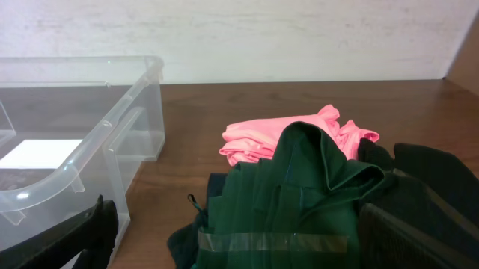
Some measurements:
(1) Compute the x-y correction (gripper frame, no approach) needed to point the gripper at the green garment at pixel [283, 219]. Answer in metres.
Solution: right 0.034 metres, then down 0.064 metres
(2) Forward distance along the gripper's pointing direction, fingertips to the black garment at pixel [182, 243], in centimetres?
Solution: 10.9 centimetres
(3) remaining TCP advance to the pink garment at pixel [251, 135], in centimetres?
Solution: 24.8 centimetres
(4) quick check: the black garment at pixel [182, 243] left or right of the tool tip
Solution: left
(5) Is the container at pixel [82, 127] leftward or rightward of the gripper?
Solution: left
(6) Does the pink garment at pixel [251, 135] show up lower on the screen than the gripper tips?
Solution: no
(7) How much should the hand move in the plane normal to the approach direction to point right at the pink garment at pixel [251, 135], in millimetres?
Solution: right 19 millimetres, then down 78 millimetres
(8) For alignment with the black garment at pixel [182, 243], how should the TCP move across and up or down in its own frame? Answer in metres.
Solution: left 0.058 metres, then down 0.137 metres
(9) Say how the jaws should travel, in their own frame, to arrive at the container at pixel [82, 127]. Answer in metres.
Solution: left 0.269 metres, then down 0.092 metres, then forward 0.309 metres
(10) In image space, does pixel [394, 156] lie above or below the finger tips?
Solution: above
